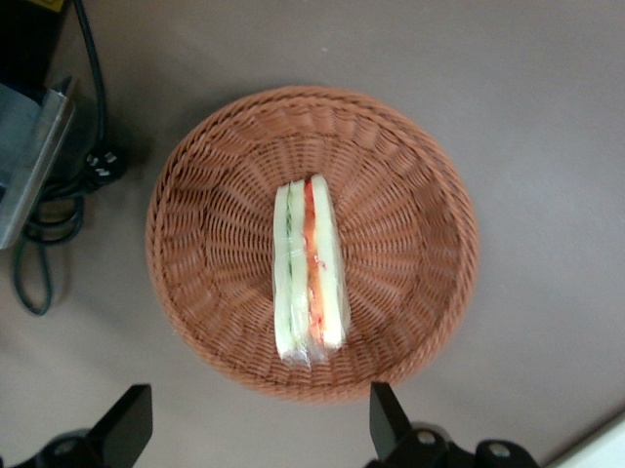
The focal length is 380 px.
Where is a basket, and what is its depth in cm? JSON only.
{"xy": [411, 225], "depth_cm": 35.5}
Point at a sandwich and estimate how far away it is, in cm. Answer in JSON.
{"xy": [309, 269], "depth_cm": 29.6}
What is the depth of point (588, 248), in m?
0.357
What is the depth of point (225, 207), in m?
0.361
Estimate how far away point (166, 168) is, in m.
0.317
